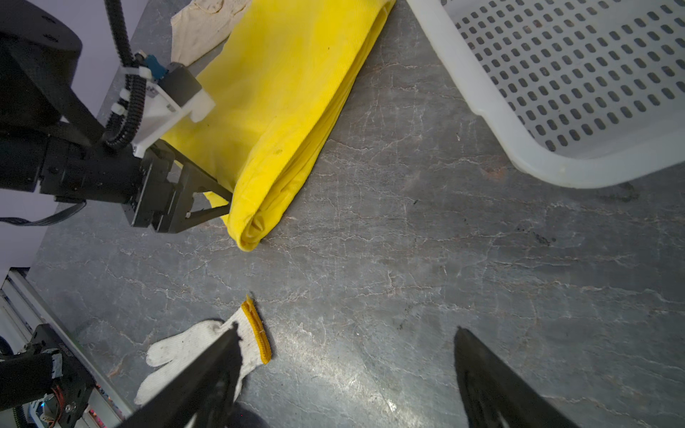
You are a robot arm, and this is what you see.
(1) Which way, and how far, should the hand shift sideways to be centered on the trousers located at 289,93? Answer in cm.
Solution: 7.0 centimetres to the left, approximately.
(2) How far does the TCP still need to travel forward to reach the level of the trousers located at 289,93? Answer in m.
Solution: About 0.270 metres.
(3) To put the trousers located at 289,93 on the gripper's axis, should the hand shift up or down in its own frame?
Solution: In the gripper's frame, pointing straight at the trousers located at 289,93 requires the gripper to move up.
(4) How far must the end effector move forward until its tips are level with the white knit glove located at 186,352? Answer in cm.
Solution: Something like 13.2 centimetres.
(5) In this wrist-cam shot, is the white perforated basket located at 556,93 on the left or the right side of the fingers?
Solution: Confirmed: right.
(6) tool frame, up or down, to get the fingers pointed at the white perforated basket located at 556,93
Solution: It's up.
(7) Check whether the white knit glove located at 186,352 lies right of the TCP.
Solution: no
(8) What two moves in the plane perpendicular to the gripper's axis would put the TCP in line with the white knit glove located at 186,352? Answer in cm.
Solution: Shift 20.0 centimetres to the left and 19.8 centimetres down.
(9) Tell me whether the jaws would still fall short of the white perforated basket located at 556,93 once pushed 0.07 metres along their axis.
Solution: yes
